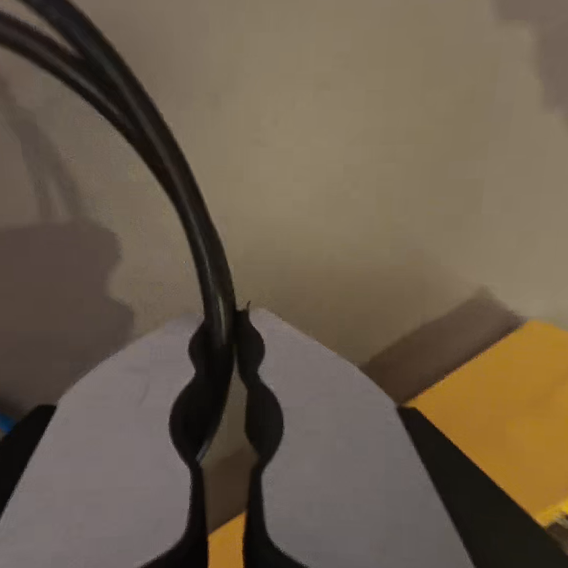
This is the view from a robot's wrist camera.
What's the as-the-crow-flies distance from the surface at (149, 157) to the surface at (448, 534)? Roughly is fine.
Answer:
Roughly 9 centimeters in a straight line.
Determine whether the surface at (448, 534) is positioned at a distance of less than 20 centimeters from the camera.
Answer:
Yep
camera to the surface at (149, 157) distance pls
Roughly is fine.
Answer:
Maybe 11 centimeters.
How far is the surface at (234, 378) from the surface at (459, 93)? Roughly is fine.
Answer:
About 15 centimeters apart.
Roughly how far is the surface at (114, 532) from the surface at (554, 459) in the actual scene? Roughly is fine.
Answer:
18 centimeters
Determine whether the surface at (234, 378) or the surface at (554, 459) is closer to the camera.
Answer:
The surface at (554, 459), it seems.
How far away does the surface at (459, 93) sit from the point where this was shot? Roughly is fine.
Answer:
It's about 25 centimeters away.
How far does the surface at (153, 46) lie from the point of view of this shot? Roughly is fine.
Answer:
About 20 centimeters from the camera.
